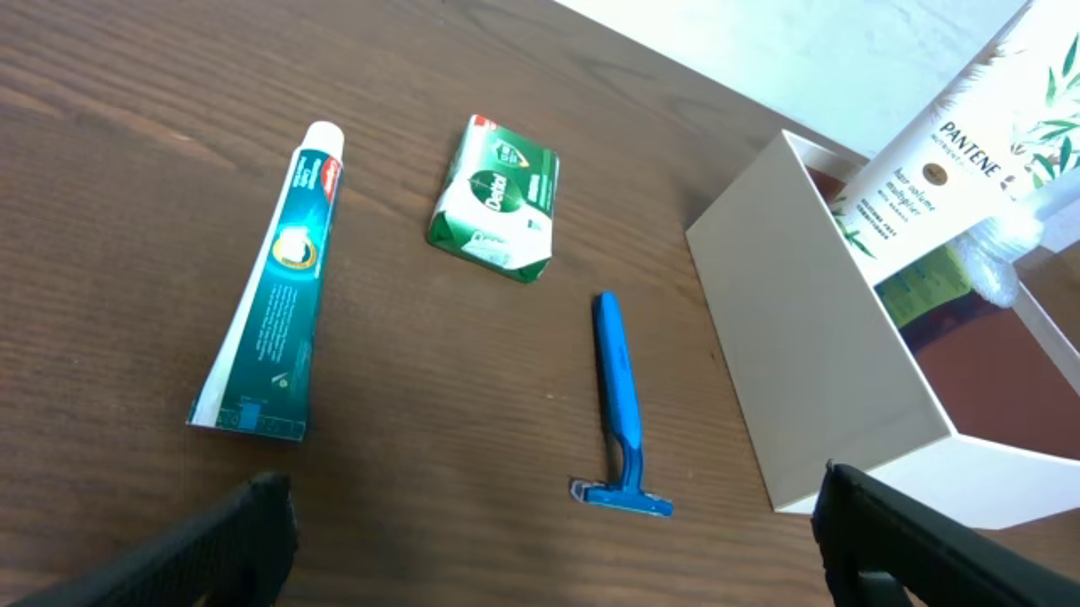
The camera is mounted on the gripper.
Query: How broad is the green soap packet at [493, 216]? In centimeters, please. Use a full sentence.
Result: The span of the green soap packet at [493, 216] from edge to edge is 5.5 cm.
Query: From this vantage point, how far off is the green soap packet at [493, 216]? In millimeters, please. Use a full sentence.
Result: The green soap packet at [493, 216] sits 255 mm from the camera.
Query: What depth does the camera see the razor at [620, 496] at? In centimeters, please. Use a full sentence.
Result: The razor at [620, 496] lies at roughly 21.7 cm from the camera.
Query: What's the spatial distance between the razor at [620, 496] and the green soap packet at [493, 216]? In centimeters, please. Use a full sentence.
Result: Taking depth into account, the razor at [620, 496] and the green soap packet at [493, 216] are 13.4 cm apart.
